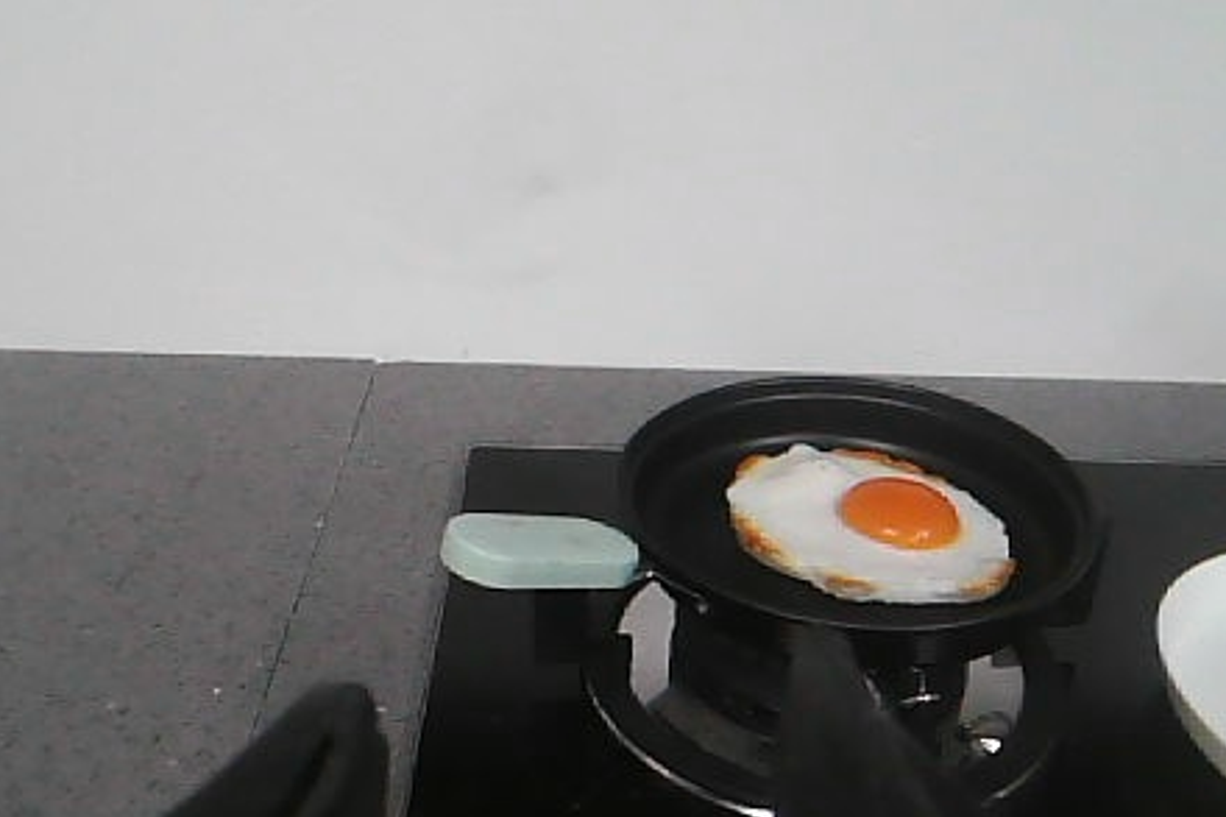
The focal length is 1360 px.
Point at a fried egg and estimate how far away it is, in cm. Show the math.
Location: (854, 520)
Edge pixels: (731, 513), (1006, 539)
Span in the image = √((1006 - 731)² + (539 - 513)²) = 276 px
Physical span ≈ 9.5 cm
Depth = focal length × physical span / span in the image = 1360 × 9.5 / 276 = 46.8 cm
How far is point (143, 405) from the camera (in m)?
0.71
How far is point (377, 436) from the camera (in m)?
0.69
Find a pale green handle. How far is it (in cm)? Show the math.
Location: (486, 547)
Edge pixels: (441, 547), (636, 557)
Span in the image = √((636 - 441)² + (557 - 547)²) = 195 px
Physical span ≈ 6.1 cm
Depth = focal length × physical span / span in the image = 1360 × 6.1 / 195 = 42.5 cm
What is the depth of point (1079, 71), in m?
0.67
